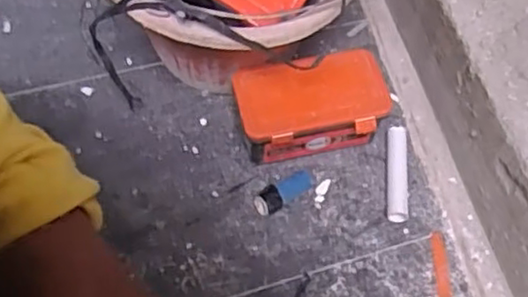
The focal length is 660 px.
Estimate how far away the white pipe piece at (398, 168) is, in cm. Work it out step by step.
Edge pixels: (397, 125), (397, 223)
Real size ≈ 9.7 cm
Apparent size = 223 − 125 = 98 px
Distance from the camera = focal length × real size / apparent size = 660 × 9.7 / 98 = 65.3 cm
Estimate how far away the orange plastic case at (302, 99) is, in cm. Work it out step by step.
Edge pixels: (239, 120), (388, 89)
Real size ≈ 15.0 cm
Apparent size = √((388 − 239)² + (120 − 89)²) = 152 px
Distance from the camera = focal length × real size / apparent size = 660 × 15.0 / 152 = 65.1 cm
